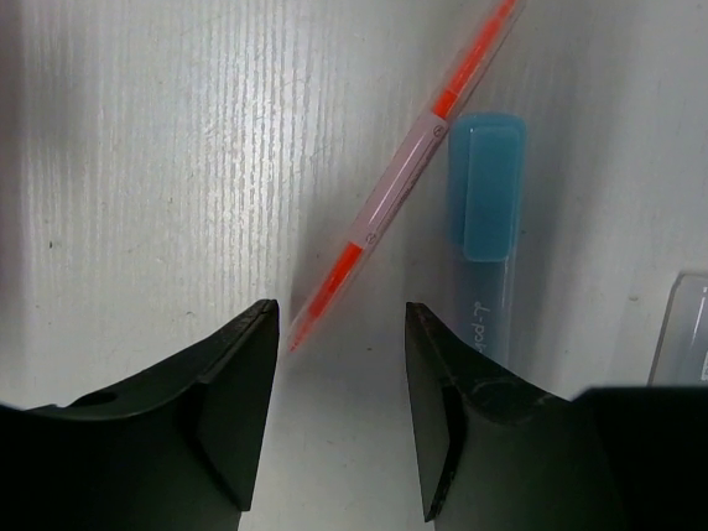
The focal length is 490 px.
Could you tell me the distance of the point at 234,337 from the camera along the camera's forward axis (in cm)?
11.2

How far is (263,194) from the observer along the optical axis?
16.5 cm

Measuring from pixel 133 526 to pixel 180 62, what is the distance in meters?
0.14

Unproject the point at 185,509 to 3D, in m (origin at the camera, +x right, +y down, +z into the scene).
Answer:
(-0.026, 0.038, 0.076)

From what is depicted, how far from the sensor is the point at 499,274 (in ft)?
0.51

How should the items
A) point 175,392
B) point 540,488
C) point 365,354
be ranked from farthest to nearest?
point 365,354 > point 175,392 > point 540,488

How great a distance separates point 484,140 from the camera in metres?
0.14

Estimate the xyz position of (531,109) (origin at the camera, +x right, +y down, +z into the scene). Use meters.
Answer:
(0.058, -0.051, 0.157)

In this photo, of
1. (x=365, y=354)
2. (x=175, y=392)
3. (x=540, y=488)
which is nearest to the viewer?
(x=540, y=488)

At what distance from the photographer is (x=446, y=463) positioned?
0.267ft

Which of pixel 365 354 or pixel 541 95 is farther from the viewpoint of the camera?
pixel 365 354

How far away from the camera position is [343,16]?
0.15 meters

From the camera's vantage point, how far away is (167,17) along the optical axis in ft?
0.50

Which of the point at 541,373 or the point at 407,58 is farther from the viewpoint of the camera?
the point at 541,373

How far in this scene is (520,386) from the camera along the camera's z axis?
0.270ft

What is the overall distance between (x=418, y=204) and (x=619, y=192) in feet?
0.22

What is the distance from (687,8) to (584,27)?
3.2cm

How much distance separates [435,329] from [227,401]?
5.0cm

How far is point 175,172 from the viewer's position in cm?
16.4

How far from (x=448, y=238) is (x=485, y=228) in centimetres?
1.6

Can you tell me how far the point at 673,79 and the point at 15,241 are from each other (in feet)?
0.75

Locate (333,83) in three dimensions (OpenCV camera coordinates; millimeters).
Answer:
(-7, -59, 156)
